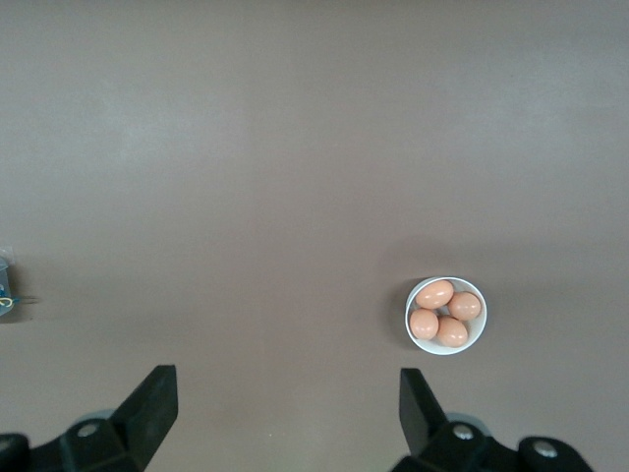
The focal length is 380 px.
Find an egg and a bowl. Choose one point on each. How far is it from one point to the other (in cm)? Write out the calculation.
Egg: at (423, 320), depth ≈ 55.0 cm
Bowl: at (475, 326), depth ≈ 57.0 cm
Difference in the image plane ≈ 8.6 cm
Depth difference = 57.0 − 55.0 = 2.0 cm
Total distance = √(difference in the image plane² + depth difference²) = √(8.6² + 2.0²) = 8.8 cm
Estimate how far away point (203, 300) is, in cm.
59.4
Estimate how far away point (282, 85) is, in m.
0.538
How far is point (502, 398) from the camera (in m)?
0.621
